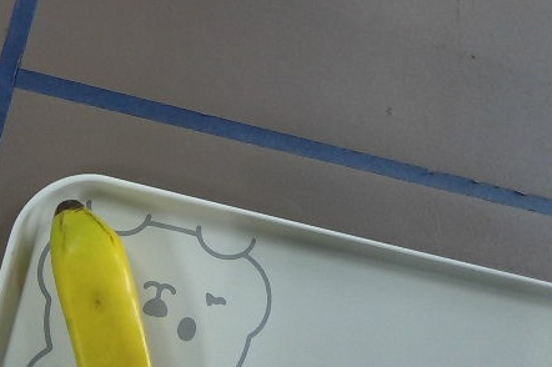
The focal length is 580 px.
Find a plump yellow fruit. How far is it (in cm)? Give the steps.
Position in the image: (96, 288)
Endpoints: (67, 323), (139, 306)
Size in pixels = √((139 − 67)² + (323 − 306)²) = 74 px
True size ≈ 2.9 cm
Distance from the camera = focal length × true size / size in pixels = 580 × 2.9 / 74 = 22.7 cm
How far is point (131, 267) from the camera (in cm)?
27.5
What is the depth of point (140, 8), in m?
0.303
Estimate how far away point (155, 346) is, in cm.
27.1
